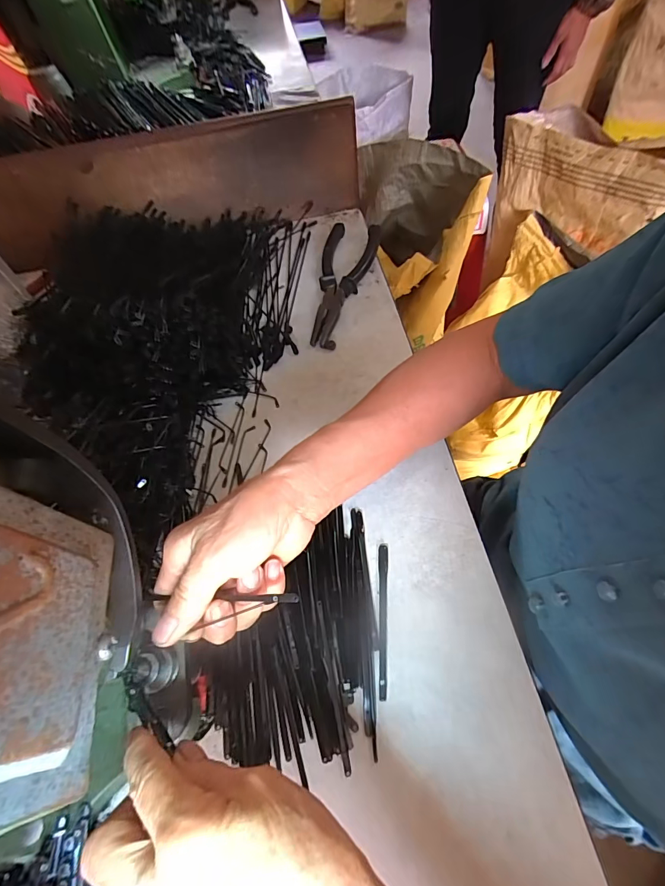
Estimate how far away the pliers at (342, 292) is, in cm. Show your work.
Opposite edges: (374, 225), (332, 351)
Physical size across the view ≈ 15.1 cm
Size in the image = √((374 - 332)² + (351 - 225)²) = 133 px
Focal length ≈ 400 px
Distance from the camera = focal length × physical size / size in the image = 400 × 15.1 / 133 = 45.4 cm
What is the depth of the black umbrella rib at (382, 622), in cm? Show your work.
Opposite edges: (383, 544), (383, 700)
Physical size across the view ≈ 11.3 cm
Size in the image = 700 - 544 = 156 px
Distance from the camera = focal length × physical size / size in the image = 400 × 11.3 / 156 = 29.0 cm
